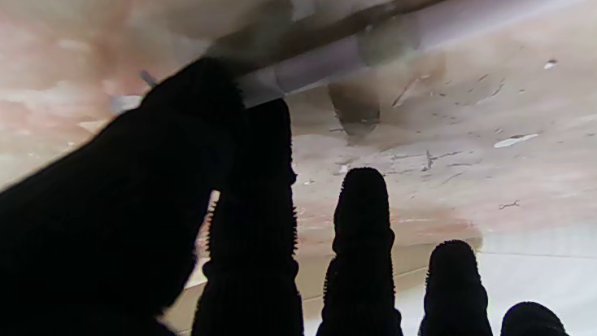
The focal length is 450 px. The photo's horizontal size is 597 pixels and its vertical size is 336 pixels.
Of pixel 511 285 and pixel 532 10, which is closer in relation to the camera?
pixel 532 10

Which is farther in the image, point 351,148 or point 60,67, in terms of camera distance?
point 351,148

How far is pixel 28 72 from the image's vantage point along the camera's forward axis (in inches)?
4.15

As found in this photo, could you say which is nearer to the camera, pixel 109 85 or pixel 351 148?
pixel 109 85

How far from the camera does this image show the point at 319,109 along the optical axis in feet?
0.43

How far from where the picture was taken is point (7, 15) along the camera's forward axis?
0.08m

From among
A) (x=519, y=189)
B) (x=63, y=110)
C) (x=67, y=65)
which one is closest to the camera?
(x=67, y=65)

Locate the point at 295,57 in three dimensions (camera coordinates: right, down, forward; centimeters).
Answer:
(0.0, -2.5, 10.1)

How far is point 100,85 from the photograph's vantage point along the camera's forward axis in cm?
11.3

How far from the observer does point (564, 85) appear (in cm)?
12.4

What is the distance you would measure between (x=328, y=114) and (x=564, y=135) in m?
0.10

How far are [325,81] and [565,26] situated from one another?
5.6cm

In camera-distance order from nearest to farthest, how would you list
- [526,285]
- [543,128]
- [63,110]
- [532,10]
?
[532,10]
[63,110]
[543,128]
[526,285]

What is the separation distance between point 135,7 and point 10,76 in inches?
1.75

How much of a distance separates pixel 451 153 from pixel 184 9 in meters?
0.14

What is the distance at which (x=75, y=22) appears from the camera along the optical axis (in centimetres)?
8.6

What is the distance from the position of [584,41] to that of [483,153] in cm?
9.9

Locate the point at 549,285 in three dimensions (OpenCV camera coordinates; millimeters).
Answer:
(282, 131, 484)

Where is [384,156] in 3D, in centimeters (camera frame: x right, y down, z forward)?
(3.7, -0.5, 18.7)

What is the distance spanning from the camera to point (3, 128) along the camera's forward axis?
0.14 m

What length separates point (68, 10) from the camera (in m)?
0.08

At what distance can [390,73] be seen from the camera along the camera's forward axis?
11.2 centimetres
